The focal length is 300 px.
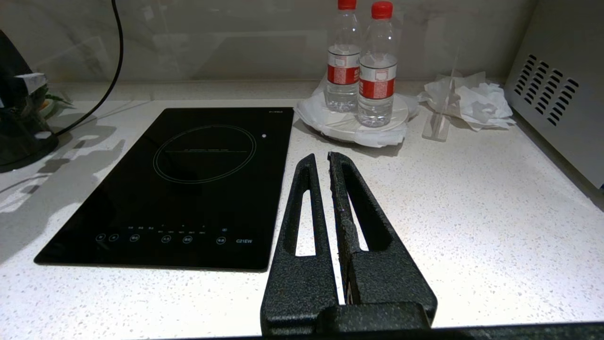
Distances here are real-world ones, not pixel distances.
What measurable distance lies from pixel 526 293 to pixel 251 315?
308 millimetres

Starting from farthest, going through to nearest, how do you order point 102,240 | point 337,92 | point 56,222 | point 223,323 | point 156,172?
point 337,92
point 156,172
point 56,222
point 102,240
point 223,323

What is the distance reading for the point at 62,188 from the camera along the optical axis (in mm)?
509

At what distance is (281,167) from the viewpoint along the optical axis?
0.527 metres

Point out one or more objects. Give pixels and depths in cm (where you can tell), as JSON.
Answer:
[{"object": "black glass cooktop", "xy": [189, 189]}, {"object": "speckled white counter", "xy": [471, 198], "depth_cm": 46.1}]

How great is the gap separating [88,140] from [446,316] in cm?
70.1

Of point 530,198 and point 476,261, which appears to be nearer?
point 476,261

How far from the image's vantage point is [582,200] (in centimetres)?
45.0

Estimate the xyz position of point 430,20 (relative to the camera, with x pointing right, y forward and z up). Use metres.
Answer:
(0.263, 0.626, 0.313)

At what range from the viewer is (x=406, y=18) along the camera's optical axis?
0.626 m

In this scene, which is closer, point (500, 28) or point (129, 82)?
point (500, 28)

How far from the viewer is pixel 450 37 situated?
2.114 feet

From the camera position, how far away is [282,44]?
0.674 meters

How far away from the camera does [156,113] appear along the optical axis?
0.705 metres

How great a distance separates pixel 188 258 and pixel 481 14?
702 mm

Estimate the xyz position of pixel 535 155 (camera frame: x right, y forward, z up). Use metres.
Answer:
(0.414, 0.538, 0.030)

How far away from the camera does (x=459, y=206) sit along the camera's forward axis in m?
0.447

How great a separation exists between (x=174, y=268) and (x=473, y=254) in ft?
1.234
